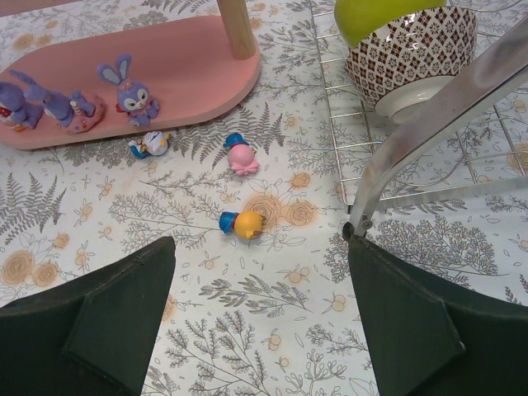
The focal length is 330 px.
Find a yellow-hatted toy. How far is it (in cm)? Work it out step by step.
Position in the image: (246, 223)
Edge pixels: (219, 225), (261, 225)
Span in pixels = 261 - 219 = 42 px
Actual span ≈ 4.4 cm
Distance = focal length · actual span / span in pixels = 330 · 4.4 / 42 = 34.6 cm
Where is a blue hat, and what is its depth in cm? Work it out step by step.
Position in the image: (228, 218)
Edge pixels: (222, 230), (230, 212)
Span in pixels = √((230 - 222)² + (230 - 212)²) = 20 px
Actual span ≈ 2.0 cm
Distance = focal length · actual span / span in pixels = 330 · 2.0 / 20 = 33.0 cm
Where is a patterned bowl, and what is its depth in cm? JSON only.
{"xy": [398, 66], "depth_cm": 26.2}
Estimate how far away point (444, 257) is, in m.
0.30
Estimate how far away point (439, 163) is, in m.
0.34
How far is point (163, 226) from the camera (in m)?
0.36
